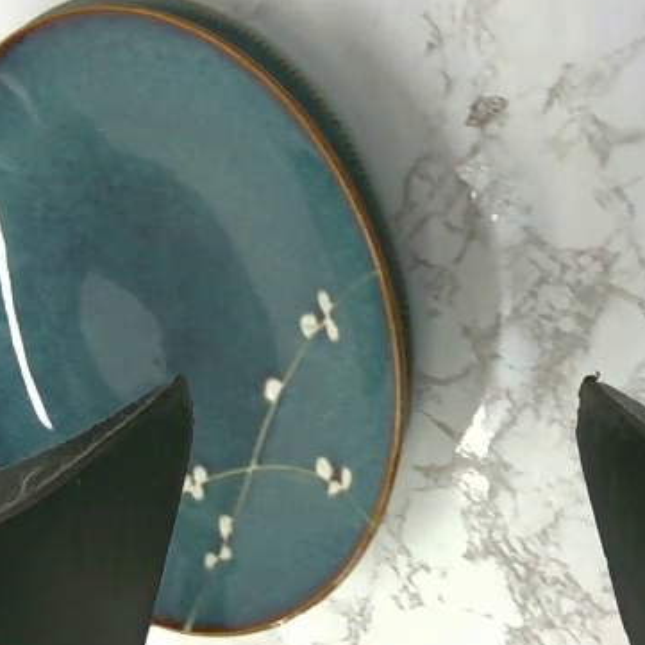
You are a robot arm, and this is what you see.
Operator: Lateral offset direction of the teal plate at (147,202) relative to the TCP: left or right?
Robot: left
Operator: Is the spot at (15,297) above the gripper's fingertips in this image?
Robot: yes
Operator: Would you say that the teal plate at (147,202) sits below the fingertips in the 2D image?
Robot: no
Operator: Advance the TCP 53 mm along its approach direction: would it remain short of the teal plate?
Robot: yes
